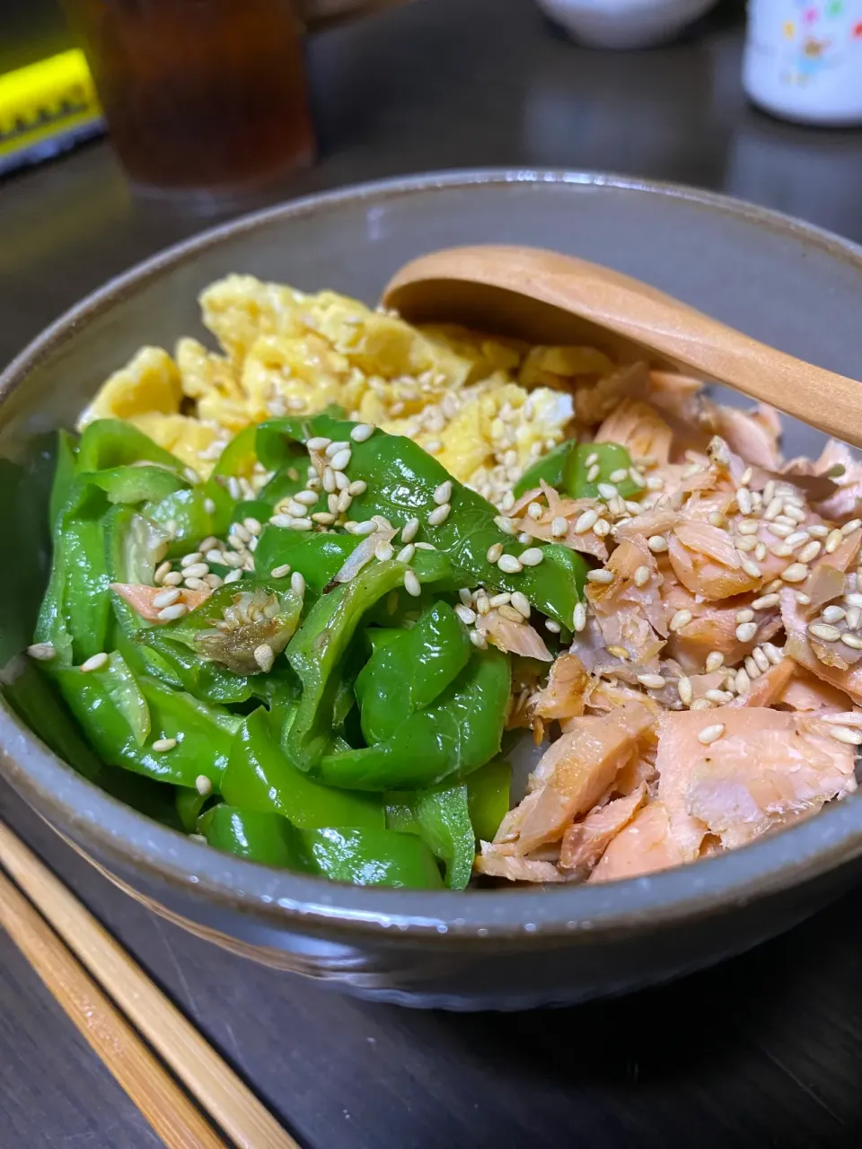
width of the sliced green pepper pile at (295, 640)?
That'd be about 0.068 m.
The length of the scrambled egg at (351, 372) is what?
Around 0.089 m long.
